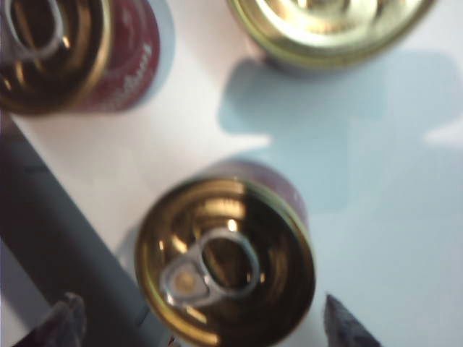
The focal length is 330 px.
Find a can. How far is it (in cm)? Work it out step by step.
Location: (226, 267)
Edge pixels: (135, 253), (312, 253)
Span in the image = 312 - 135 = 177 px
Real span ≈ 5.3 cm
Distance = focal length × real span / span in the image = 330 × 5.3 / 177 = 9.9 cm
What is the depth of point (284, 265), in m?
0.09
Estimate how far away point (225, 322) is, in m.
0.10
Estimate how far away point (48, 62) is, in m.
0.10
